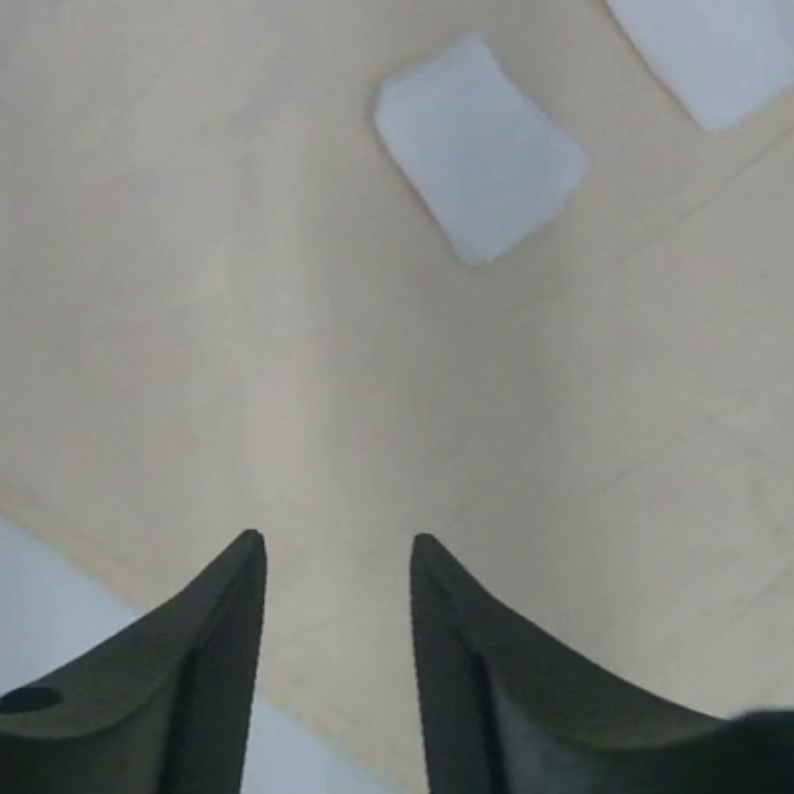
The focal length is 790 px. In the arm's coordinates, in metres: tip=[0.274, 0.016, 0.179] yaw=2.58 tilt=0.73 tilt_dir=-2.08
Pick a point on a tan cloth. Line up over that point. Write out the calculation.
Tan cloth: pixel (77, 217)
Where the gripper would land: (360, 440)
Offset right in the image ≈ -0.111 m
Offset up in the image ≈ 0.088 m
Image right, in the arm's axes = (cos(yaw), sin(yaw)) = (cos(2.58), sin(2.58)) = (-0.846, 0.533)
Image up, in the arm's axes = (-sin(yaw), cos(yaw)) = (-0.533, -0.846)
Move = offset right × image right + offset up × image up = -0.111 × (-0.846, 0.533) + 0.088 × (-0.533, -0.846) = (0.047, -0.134) m
Target = tip + move = (0.274, 0.016) + (0.047, -0.134) = (0.321, -0.118) m
Distance to move = √(0.047² + (-0.134)²) = 0.142 m
Lined up already (within 0.02 m)? 0.142 ≥ 0.02, so no
